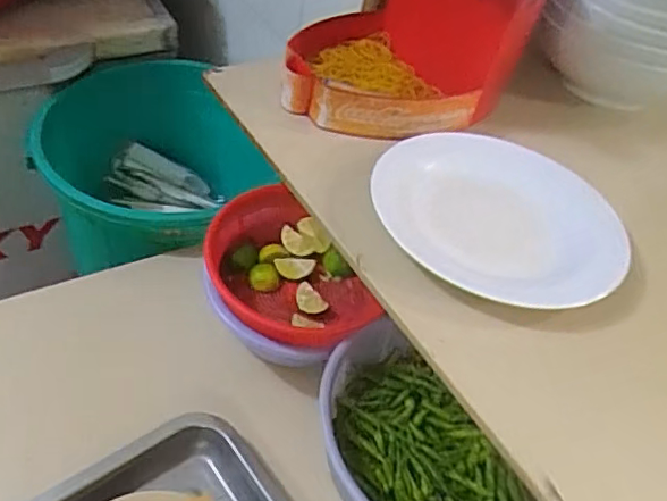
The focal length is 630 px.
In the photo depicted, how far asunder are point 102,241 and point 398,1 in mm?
671

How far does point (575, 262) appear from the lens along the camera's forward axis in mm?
496

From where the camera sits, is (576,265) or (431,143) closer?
(576,265)

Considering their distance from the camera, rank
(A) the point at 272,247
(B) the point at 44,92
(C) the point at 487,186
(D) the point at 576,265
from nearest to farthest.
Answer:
(D) the point at 576,265 < (C) the point at 487,186 < (A) the point at 272,247 < (B) the point at 44,92

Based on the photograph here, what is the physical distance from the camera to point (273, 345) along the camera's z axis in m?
0.60

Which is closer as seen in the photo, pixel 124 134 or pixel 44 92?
pixel 44 92

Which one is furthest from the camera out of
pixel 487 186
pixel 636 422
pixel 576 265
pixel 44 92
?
pixel 44 92

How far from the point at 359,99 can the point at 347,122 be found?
0.074ft

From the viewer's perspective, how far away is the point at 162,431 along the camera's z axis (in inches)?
22.42

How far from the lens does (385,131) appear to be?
1.921 feet

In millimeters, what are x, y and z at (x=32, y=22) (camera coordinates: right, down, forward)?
(-409, -311, 803)

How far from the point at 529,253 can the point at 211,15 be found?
28.54 inches

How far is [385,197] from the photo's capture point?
1.693 feet

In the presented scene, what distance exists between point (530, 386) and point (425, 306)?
82mm

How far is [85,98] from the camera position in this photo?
0.91 m

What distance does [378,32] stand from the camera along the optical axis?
2.188ft

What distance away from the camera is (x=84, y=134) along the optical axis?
93.1cm

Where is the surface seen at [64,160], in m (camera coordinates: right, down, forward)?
(-0.415, -0.138, 0.927)

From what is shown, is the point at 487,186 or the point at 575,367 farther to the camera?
the point at 487,186

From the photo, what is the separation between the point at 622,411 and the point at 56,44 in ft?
2.63

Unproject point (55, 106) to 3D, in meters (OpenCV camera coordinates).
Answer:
(-0.401, -0.208, 0.861)

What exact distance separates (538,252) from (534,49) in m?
0.26

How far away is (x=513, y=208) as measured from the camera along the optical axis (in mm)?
538
